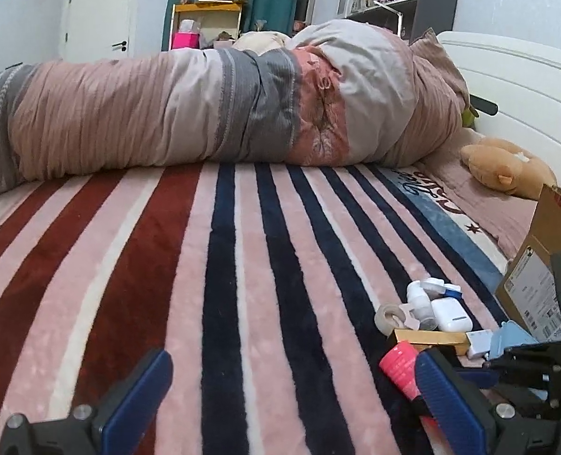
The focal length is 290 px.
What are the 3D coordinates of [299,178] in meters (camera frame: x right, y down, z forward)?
(0.037, -0.095, 0.548)

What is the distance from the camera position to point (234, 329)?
232 mm

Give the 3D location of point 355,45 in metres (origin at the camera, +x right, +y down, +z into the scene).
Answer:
(0.143, -0.378, 0.487)

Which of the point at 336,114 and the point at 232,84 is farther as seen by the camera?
the point at 336,114

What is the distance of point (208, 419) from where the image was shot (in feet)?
0.52

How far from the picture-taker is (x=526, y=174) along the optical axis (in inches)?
17.28

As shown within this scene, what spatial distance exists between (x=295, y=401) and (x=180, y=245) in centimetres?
22.1

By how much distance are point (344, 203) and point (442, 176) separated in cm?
33.7

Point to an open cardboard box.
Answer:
[557,227]

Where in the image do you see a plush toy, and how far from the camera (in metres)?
(506, 168), 0.444 metres

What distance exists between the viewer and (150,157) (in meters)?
0.48

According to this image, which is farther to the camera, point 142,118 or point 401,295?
point 142,118

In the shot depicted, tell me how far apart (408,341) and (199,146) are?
1.509ft

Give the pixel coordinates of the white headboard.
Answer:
[553,90]

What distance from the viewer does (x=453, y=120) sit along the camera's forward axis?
567 mm

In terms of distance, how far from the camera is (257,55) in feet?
1.73

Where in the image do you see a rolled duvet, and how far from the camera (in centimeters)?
(202,109), 45.9 centimeters

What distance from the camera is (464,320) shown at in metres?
0.24

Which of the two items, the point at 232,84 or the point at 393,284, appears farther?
the point at 232,84

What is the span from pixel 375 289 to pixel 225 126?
37.6cm

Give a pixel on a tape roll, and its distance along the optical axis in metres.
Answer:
(392, 317), 0.252 metres

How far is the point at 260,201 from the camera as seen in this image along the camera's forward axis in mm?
447

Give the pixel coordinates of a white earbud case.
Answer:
[450,315]
